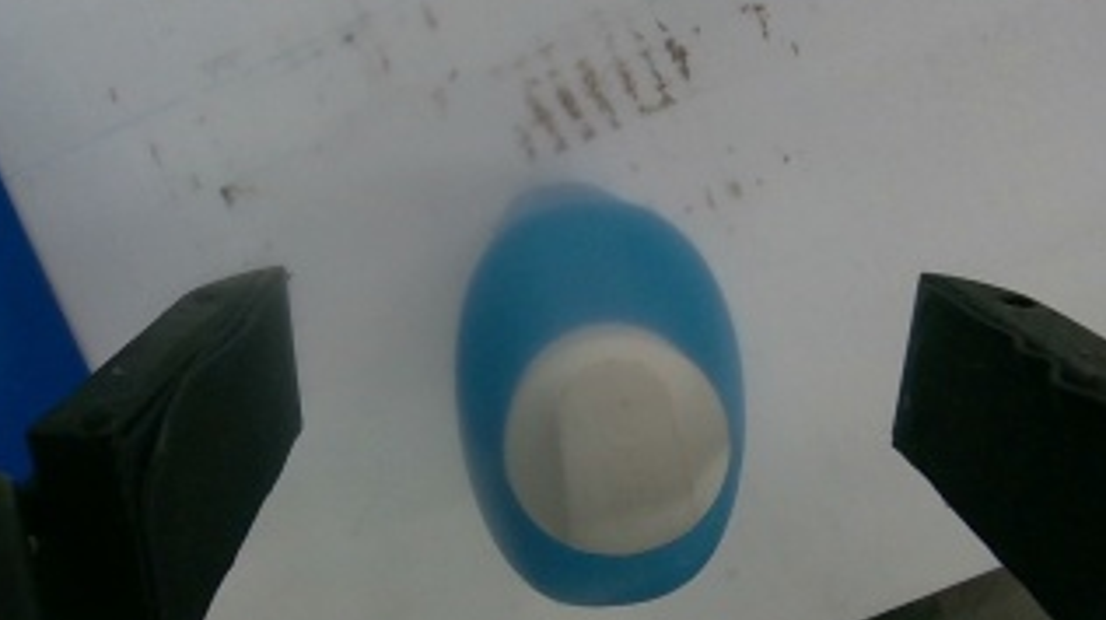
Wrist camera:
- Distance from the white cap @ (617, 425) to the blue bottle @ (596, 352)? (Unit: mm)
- 11 mm
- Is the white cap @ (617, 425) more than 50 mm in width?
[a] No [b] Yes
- a
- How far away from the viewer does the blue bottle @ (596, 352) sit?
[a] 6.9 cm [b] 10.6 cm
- b
